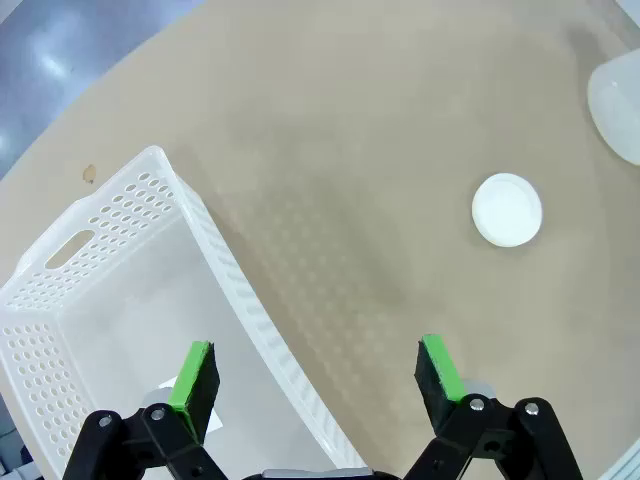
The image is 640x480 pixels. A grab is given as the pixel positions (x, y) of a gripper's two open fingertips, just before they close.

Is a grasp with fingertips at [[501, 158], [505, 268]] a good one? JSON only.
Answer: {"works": true}

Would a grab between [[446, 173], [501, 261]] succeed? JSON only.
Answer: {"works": false, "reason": "slips"}

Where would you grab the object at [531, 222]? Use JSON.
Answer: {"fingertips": [[480, 167], [528, 256]]}

